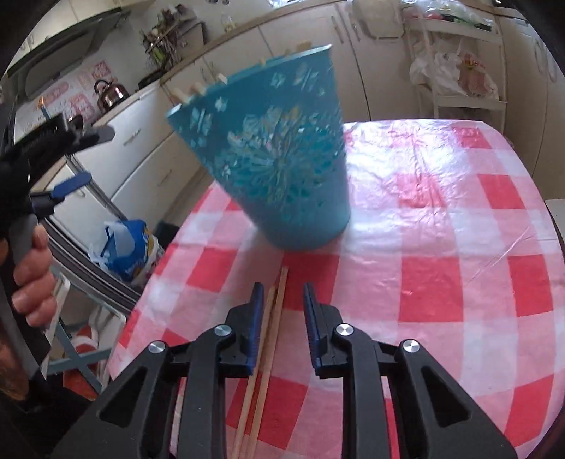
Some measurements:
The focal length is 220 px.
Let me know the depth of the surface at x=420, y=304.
Somewhere near 13.4 cm.
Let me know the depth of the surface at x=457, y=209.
Somewhere near 16.2 cm.
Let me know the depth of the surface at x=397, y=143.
Somewhere near 25.2 cm.
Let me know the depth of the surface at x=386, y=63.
Somewhere near 62.0 cm.
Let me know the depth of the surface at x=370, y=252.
Somewhere near 17.9 cm.
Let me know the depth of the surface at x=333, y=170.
Somewhere near 14.9 cm.
